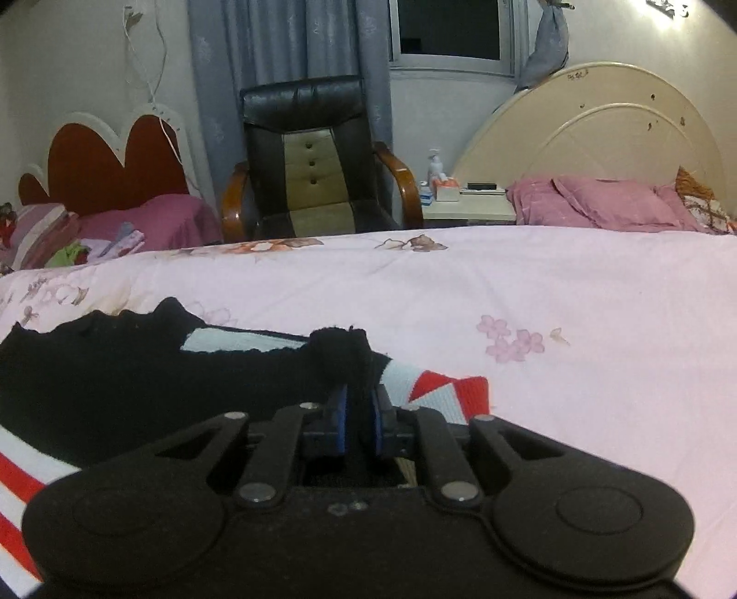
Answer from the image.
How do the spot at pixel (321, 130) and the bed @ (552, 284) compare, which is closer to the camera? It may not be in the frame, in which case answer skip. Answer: That's the bed @ (552, 284).
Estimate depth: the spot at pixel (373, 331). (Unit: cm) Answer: It's 21.0 cm away.
